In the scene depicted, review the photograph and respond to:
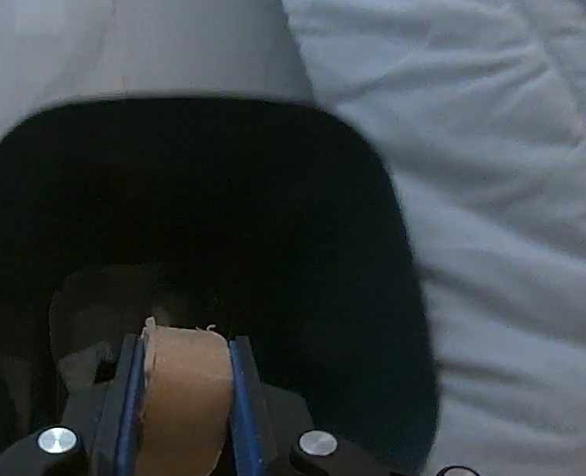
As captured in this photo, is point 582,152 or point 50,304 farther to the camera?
point 50,304

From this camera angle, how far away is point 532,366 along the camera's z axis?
8.38 inches

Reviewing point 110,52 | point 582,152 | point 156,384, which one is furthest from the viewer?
point 110,52

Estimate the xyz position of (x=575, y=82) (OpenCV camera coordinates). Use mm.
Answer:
(153, -77, 211)

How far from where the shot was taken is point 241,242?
0.418 m

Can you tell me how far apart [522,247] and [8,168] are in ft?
0.844

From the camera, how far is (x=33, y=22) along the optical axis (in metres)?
0.500

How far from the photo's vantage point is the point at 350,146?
0.892 feet

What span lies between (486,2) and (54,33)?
50.5cm

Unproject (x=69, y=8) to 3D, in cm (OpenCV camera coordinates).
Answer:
(-28.1, -30.7, 52.7)

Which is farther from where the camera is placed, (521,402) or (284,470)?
(521,402)

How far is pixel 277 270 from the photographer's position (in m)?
0.392

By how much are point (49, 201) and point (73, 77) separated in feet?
1.046

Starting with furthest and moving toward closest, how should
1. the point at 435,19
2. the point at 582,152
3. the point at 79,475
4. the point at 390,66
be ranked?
the point at 390,66, the point at 435,19, the point at 582,152, the point at 79,475

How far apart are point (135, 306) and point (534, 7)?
409mm

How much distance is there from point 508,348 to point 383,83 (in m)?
0.188

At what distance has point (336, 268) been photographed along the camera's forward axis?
31.9 cm

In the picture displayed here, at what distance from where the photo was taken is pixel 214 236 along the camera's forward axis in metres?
0.426

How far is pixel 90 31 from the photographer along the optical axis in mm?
530

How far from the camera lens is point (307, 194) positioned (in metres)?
0.317

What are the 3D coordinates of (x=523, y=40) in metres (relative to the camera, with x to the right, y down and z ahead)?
(0.134, -0.105, 0.228)

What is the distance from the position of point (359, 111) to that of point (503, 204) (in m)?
0.138

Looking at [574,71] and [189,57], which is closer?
[574,71]
